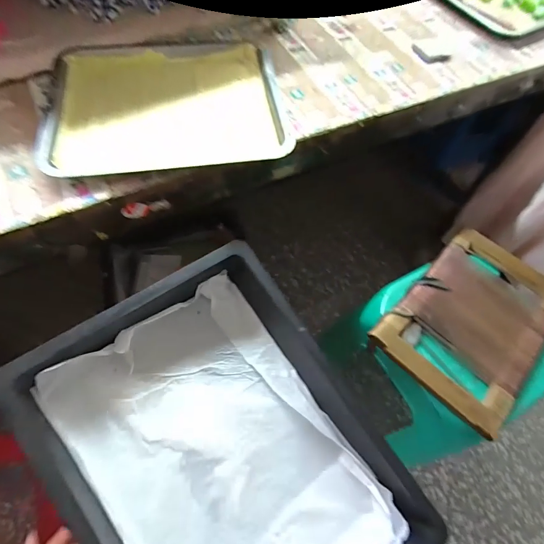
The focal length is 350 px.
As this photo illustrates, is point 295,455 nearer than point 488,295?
Yes

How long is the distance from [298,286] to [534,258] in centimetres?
62.6

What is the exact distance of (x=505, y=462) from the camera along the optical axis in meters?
0.911

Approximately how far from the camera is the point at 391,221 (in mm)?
1229

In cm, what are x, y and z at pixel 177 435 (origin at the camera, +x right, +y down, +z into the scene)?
(-11.9, 20.5, 43.6)

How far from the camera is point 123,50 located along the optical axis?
0.522 metres

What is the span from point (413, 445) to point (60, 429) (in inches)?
23.51

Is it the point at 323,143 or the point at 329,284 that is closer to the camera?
the point at 323,143

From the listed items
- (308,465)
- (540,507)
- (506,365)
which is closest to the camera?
(308,465)

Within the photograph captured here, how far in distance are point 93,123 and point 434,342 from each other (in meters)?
0.621

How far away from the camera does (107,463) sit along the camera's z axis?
40.3 cm

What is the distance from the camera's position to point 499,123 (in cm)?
111.5

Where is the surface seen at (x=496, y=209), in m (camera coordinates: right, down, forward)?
(0.534, -0.148, 0.826)

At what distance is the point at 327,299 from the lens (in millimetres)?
1105

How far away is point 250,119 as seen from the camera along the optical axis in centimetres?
48.5

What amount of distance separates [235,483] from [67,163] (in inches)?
17.60

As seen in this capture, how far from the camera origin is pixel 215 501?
1.405 feet

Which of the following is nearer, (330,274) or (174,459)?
(174,459)

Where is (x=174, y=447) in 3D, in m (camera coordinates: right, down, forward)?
(-0.121, 0.217, 0.430)

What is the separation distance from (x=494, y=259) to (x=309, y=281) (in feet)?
1.829

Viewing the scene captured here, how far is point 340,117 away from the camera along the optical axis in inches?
19.69

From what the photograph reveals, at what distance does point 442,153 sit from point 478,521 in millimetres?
1070

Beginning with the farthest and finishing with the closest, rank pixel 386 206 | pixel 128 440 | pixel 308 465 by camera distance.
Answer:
1. pixel 386 206
2. pixel 308 465
3. pixel 128 440
